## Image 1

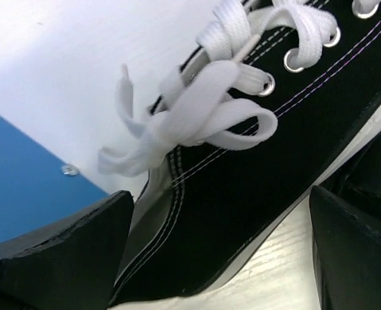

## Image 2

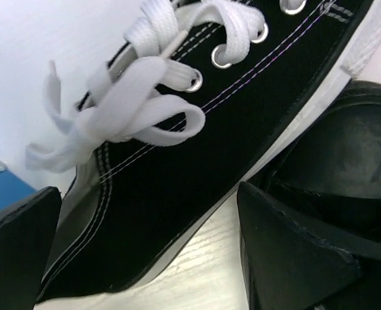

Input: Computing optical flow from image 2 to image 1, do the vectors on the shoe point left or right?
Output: Right.
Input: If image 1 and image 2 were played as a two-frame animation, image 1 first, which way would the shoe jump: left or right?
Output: Left.
